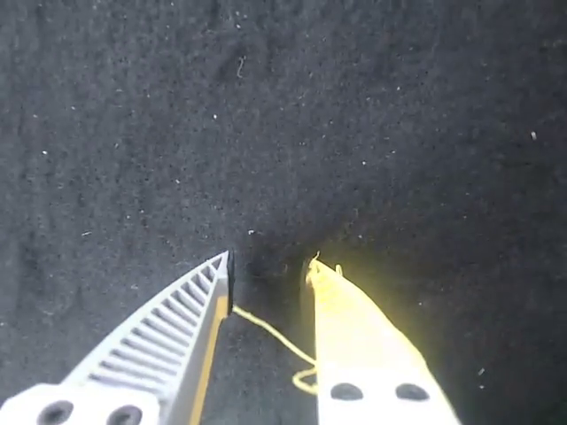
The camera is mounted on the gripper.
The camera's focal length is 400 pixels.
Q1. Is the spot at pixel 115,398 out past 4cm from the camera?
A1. Yes.

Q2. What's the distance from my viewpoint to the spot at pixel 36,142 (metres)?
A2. About 0.143m.

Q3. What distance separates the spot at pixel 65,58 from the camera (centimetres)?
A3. About 13.9cm.

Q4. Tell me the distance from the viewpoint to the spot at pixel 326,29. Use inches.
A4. About 4.9in.

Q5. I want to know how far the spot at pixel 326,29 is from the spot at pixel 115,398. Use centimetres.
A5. About 11.3cm.

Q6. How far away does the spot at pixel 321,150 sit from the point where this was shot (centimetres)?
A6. About 12.8cm.

